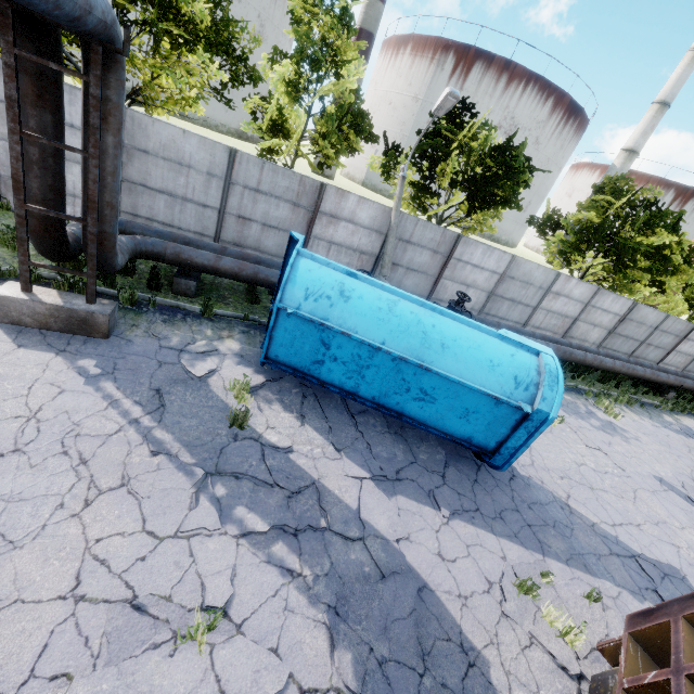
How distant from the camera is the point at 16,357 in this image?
5816mm

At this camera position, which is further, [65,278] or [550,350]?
[65,278]

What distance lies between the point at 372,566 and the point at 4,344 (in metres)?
7.07

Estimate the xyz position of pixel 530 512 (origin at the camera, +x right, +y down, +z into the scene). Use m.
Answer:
(3.77, 3.39, 7.12)

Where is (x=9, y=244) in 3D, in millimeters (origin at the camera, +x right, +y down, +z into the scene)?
(-8016, -2432, 8234)

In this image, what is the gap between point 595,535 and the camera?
724 cm

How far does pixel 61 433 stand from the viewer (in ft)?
16.3

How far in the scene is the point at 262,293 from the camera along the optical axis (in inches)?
453

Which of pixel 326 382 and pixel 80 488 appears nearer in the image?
pixel 80 488

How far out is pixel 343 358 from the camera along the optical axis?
680cm

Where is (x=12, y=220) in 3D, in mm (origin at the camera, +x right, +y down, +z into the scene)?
(-9294, -3510, 9641)

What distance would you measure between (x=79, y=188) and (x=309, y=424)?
9911 millimetres

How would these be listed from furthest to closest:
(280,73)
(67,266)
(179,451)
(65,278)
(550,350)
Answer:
(280,73)
(67,266)
(65,278)
(550,350)
(179,451)

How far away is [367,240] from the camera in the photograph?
13.0 metres

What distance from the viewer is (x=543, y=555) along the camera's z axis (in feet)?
20.6

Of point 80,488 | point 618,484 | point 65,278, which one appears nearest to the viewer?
point 80,488

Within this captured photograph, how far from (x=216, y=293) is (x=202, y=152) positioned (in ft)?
13.6

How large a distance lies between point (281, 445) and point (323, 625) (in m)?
2.72

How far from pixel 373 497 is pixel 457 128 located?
56.9 ft

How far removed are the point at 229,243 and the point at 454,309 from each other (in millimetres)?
8406

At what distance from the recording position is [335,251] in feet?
42.4

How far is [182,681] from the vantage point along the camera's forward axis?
3.31 meters

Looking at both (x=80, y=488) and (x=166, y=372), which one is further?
(x=166, y=372)
